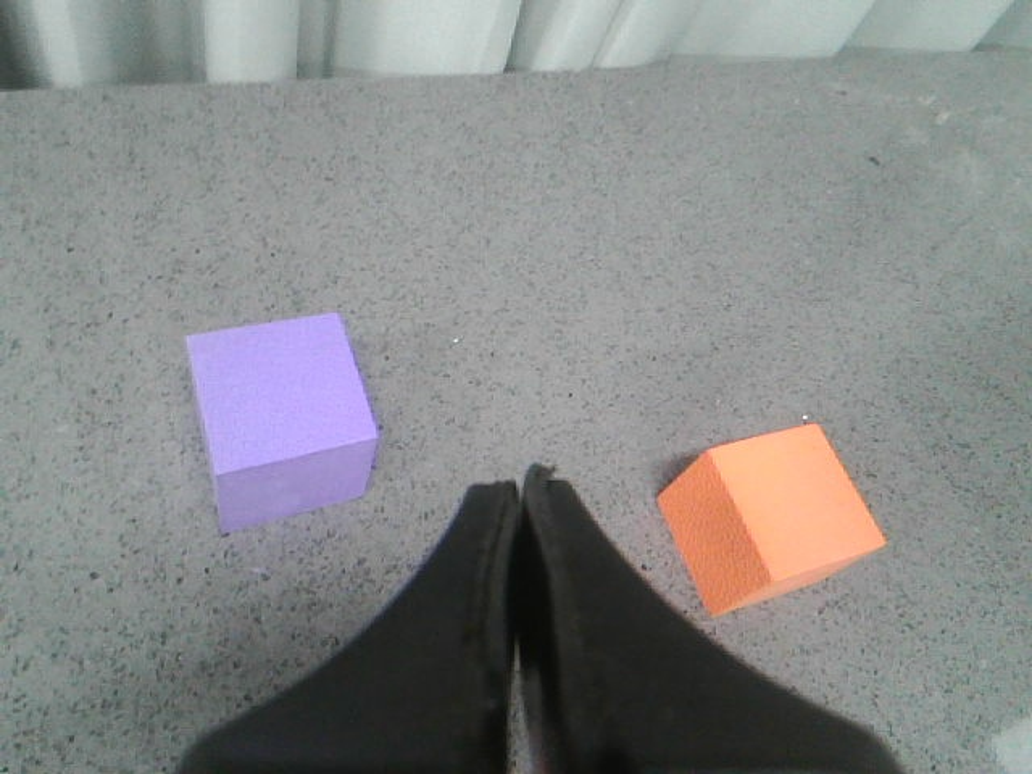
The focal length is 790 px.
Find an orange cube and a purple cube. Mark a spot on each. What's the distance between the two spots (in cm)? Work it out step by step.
Orange cube: at (768, 515), depth ~ 33.2 cm
Purple cube: at (287, 426), depth ~ 30.0 cm
Gap in the image plane ~ 19.6 cm
Depth gap = 33.2 - 30.0 = 3.2 cm
Straight-line distance = sqrt(gap in the image plane**2 + depth gap**2) = sqrt(19.6**2 + 3.2**2) = 19.9 cm
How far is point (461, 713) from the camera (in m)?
0.062
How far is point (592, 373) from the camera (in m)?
0.425
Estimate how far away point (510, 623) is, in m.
0.097
